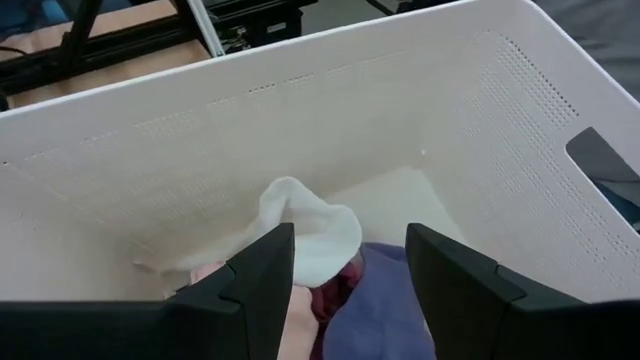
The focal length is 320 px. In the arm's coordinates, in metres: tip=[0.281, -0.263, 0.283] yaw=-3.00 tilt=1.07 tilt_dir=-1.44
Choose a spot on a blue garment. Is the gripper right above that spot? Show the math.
Blue garment: pixel (376, 329)
Spot straight below the gripper: (337, 345)
Error right in the picture ~ 0.027 m
Error up in the picture ~ 0.012 m
Picture right, in the arm's axes = (cos(yaw), sin(yaw)) = (cos(-3.00), sin(-3.00)) = (-0.990, -0.141)
Picture up, in the arm's axes = (-sin(yaw), cos(yaw)) = (0.141, -0.990)
Move = error right * picture right + error up * picture up = 0.027 * (-0.990, -0.141) + 0.012 * (0.141, -0.990) = (-0.025, -0.016) m
New position = tip + move = (0.281, -0.263) + (-0.025, -0.016) = (0.256, -0.279) m
Distance to move = sqrt((-0.025)**2 + (-0.016)**2) = 0.030 m
Lined up (within 0.02 m)? 0.030 >= 0.02, so no
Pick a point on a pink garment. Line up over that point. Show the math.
Pink garment: pixel (301, 323)
Spot straight below the gripper: (337, 345)
Error right in the picture ~ -0.023 m
Error up in the picture ~ 0.010 m
Picture right, in the arm's axes = (cos(yaw), sin(yaw)) = (cos(-3.00), sin(-3.00)) = (-0.990, -0.141)
Picture up, in the arm's axes = (-sin(yaw), cos(yaw)) = (0.141, -0.990)
Move = error right * picture right + error up * picture up = -0.023 * (-0.990, -0.141) + 0.010 * (0.141, -0.990) = (0.024, -0.007) m
New position = tip + move = (0.281, -0.263) + (0.024, -0.007) = (0.305, -0.270) m
Distance to move = sqrt(0.024**2 + (-0.007)**2) = 0.025 m
Lined up before moving (within 0.02 m)? 0.025 >= 0.02, so no
